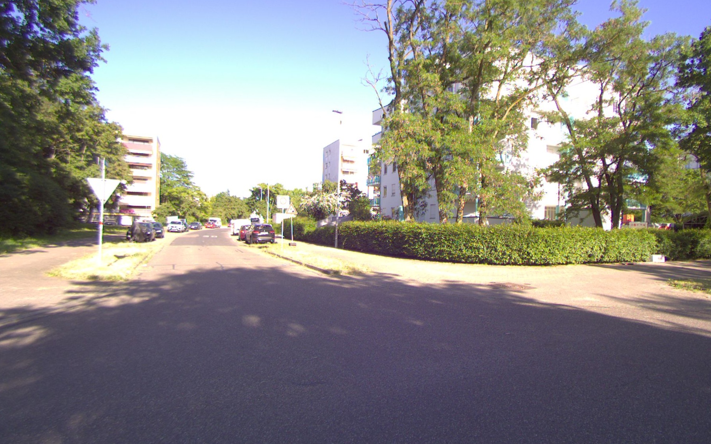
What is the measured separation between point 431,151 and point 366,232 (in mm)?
5427

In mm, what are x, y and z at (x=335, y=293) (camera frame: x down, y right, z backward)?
(1579, -446, -8895)

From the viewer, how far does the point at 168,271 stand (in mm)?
12163

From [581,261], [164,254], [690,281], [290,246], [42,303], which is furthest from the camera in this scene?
[290,246]

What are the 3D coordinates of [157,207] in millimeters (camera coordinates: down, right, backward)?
(-2764, -39503, -77989)

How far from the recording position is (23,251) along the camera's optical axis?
1525cm

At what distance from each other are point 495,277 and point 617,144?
19.7 metres

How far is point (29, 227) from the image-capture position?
2346cm

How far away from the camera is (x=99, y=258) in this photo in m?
13.9

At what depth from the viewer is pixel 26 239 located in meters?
20.0

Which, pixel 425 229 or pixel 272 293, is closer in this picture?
pixel 272 293

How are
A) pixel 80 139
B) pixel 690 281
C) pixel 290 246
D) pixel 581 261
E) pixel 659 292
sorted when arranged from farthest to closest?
pixel 80 139, pixel 290 246, pixel 581 261, pixel 690 281, pixel 659 292

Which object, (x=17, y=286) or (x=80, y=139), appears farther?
(x=80, y=139)

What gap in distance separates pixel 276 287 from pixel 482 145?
13940mm

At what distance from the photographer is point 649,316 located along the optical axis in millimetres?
7374

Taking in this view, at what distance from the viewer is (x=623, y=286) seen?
10.7 metres

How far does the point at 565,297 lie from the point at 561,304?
123 cm

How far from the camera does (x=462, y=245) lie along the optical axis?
15.8m

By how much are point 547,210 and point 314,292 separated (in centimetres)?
3939

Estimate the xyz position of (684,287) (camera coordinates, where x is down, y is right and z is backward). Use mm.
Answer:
(1783, 9301, -10883)

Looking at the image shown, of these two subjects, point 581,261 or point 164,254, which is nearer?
point 581,261

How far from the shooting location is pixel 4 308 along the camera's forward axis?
22.5 feet

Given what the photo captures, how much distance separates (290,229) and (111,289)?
2806cm
